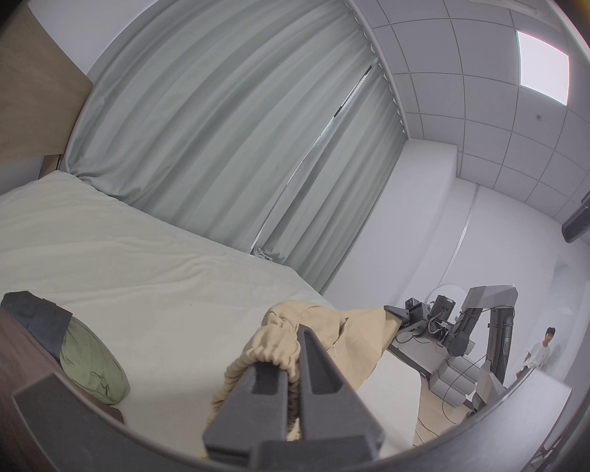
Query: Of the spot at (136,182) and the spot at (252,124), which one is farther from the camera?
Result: The spot at (252,124)
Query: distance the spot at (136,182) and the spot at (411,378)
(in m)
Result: Roughly 1.898 metres
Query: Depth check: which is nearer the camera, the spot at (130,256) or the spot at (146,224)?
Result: The spot at (130,256)
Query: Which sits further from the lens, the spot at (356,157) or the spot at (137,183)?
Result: The spot at (356,157)
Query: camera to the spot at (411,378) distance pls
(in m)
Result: Roughly 0.705 metres
